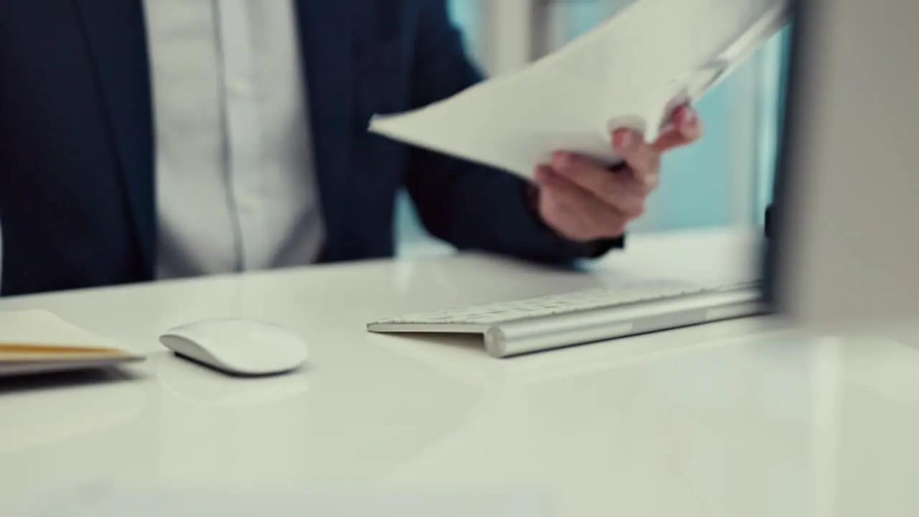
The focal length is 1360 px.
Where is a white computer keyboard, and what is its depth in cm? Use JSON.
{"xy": [570, 301], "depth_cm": 96.8}
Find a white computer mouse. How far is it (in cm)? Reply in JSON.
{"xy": [239, 345], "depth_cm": 86.1}
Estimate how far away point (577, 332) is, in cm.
90.8
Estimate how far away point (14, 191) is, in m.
1.322
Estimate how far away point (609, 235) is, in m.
1.226
